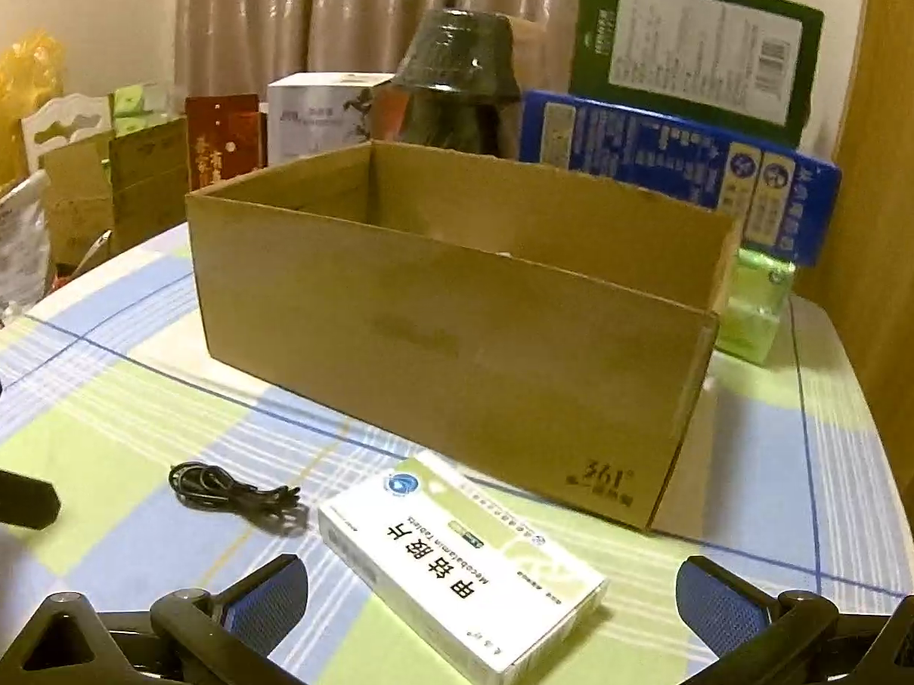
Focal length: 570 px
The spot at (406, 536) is 2.3 cm above the tabletop.
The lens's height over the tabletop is 21.8 cm.
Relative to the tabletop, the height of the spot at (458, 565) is 2.4 cm.
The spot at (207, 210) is 11.9 cm above the tabletop.
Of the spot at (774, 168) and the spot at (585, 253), the spot at (585, 253) is lower.
